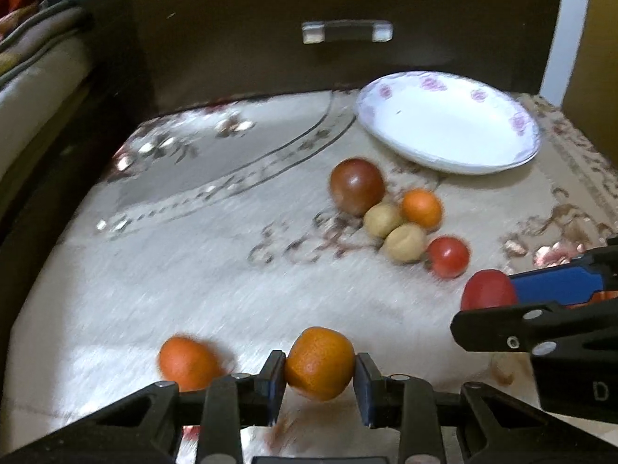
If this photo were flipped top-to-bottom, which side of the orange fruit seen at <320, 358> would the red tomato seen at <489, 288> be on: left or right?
right
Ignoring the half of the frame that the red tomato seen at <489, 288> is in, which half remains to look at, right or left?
left
